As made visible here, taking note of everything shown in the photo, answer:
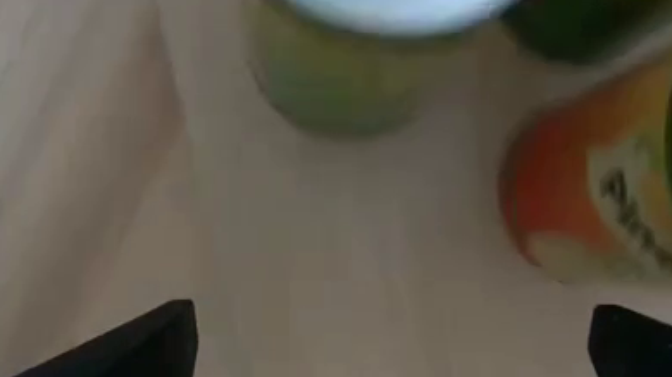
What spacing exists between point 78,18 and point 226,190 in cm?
9.9

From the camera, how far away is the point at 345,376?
0.602ft

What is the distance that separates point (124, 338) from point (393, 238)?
0.385ft

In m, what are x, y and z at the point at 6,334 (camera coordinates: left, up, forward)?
(0.126, -0.056, 0.211)

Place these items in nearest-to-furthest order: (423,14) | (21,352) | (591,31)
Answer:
(423,14) → (591,31) → (21,352)

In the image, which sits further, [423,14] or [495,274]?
[495,274]

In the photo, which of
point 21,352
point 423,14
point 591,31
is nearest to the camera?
point 423,14

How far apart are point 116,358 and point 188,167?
15.3 cm

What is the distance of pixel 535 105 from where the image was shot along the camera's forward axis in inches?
7.83

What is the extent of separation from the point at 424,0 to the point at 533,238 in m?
0.109

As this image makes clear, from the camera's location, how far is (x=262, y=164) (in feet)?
0.619

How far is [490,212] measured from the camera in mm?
195

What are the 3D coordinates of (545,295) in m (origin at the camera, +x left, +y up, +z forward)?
(-0.074, -0.038, 0.192)

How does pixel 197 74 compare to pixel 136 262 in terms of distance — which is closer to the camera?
pixel 197 74

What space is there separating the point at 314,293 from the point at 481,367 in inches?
2.51

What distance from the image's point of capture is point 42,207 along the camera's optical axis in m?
0.217

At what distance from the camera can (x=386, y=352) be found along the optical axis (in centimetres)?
18.5

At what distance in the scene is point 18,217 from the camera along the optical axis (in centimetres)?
21.6

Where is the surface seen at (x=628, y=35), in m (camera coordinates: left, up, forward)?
(-0.092, 0.048, 0.177)

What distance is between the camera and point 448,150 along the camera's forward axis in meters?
0.196

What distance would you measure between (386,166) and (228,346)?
0.315ft

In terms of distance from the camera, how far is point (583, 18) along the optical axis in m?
0.174

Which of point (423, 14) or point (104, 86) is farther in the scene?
point (104, 86)
